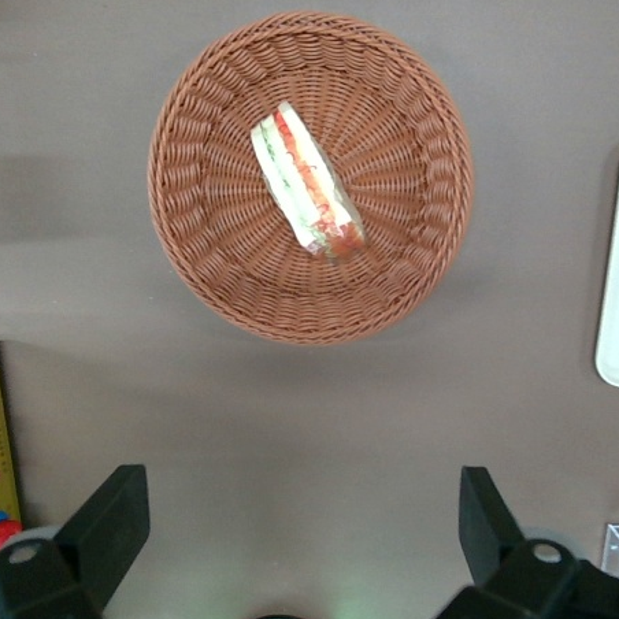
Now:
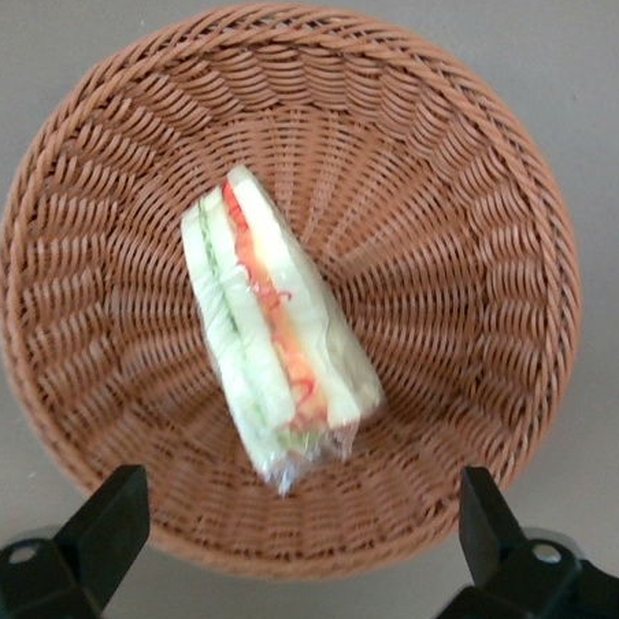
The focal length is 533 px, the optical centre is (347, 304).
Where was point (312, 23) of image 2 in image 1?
[327, 22]
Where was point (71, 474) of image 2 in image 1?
[189, 279]
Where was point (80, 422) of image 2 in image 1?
[191, 252]
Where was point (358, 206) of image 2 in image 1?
[351, 126]
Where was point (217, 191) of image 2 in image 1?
[271, 116]
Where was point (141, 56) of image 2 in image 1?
[234, 40]
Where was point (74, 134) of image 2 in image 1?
[196, 83]
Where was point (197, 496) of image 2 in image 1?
[256, 300]
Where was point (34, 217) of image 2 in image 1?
[172, 130]
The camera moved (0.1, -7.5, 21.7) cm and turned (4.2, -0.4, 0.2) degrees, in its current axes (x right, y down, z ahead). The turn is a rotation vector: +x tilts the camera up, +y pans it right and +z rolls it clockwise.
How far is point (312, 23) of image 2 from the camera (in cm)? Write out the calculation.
In image 1: (327, 22)
Lens distortion: small
With the camera's turn undone = (327, 22) rotated by (-4.2, 0.4, -0.2) degrees = (330, 70)
Parallax in y = 70 - 23 = 47 px
Pixels from centre = 70 - 304 = -234 px
Depth = (focal length * move down - pixels from centre * move ahead) / parallax = (533 * (-7.5) - (-234) * 21.7) / 47 = (-3997.5 - (-5077.8)) / 47 = 1080.3 / 47 = 23.0 cm
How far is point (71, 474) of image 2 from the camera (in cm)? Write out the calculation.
In image 1: (189, 279)
Lens distortion: small
With the camera's turn undone = (189, 279) rotated by (-4.2, 0.4, -0.2) degrees = (193, 319)
Parallax in y = 319 - 474 = -155 px
Pixels from centre = 319 - 304 = 15 px
Depth = (focal length * move down - pixels from centre * move ahead) / parallax = (533 * (-7.5) - 15 * 21.7) / (-155) = (-3997.5 - 325.5) / (-155) = -4323 / (-155) = 27.9 cm
